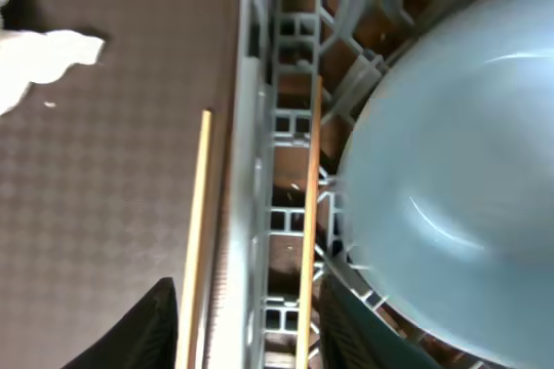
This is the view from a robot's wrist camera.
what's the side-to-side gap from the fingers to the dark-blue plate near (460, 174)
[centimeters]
14.0 to the right
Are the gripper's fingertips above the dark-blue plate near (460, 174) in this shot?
no
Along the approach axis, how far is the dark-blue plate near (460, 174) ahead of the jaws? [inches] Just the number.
5.3
